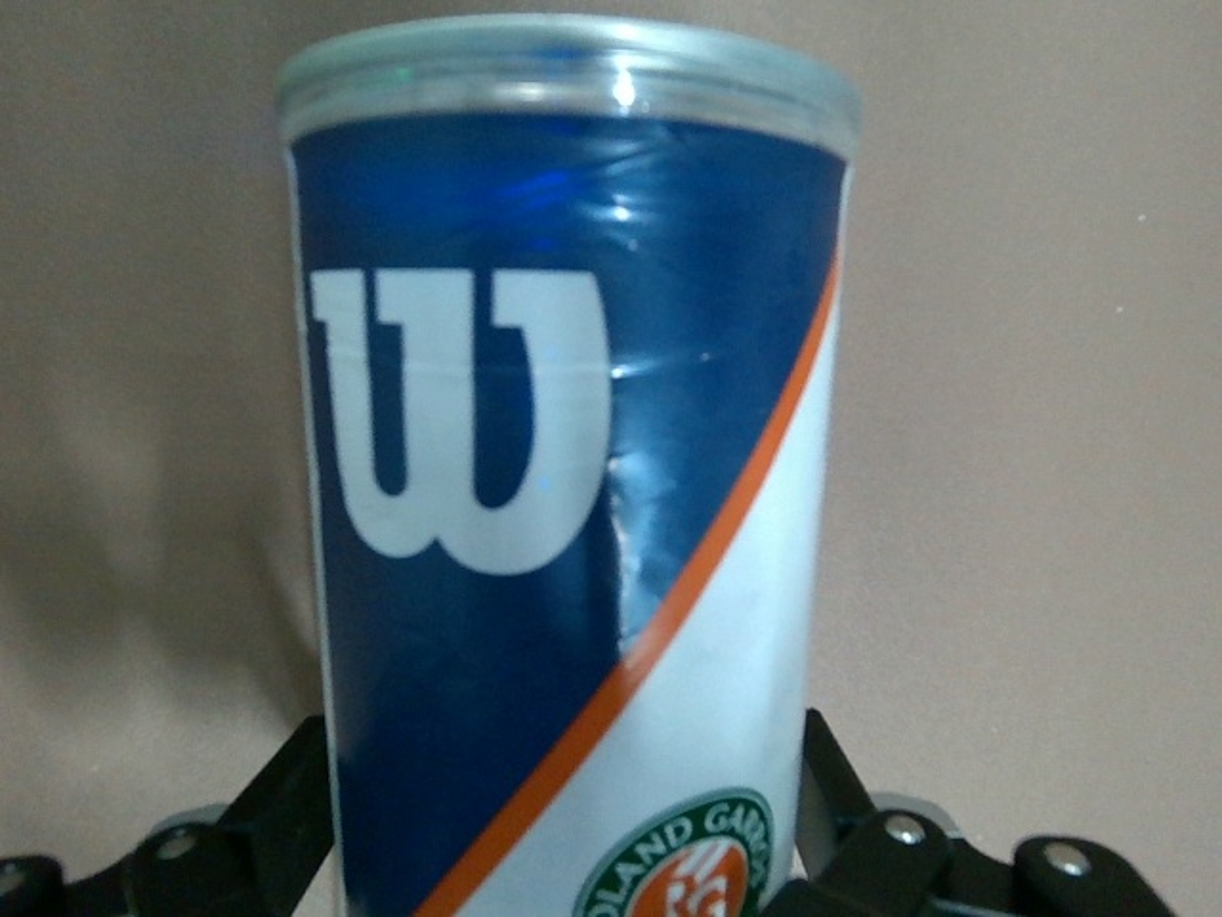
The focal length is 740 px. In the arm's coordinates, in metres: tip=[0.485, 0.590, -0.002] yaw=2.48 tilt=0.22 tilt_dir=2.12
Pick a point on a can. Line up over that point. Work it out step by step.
Can: at (566, 220)
Spot straight below the gripper: (565, 727)
Error right in the image ≈ -0.007 m
Error up in the image ≈ 0.100 m
Image right, in the arm's axes = (cos(yaw), sin(yaw)) = (cos(2.48), sin(2.48)) = (-0.789, 0.614)
Image up, in the arm's axes = (-sin(yaw), cos(yaw)) = (-0.614, -0.789)
Move = error right × image right + error up × image up = -0.007 × (-0.789, 0.614) + 0.100 × (-0.614, -0.789) = (-0.056, -0.083) m
New position = tip + move = (0.485, 0.590) + (-0.056, -0.083) = (0.429, 0.507) m
Length of the move = √((-0.056)² + (-0.083)²) = 0.100 m
Lined up already (within 0.02 m)? 0.100 ≥ 0.02, so no
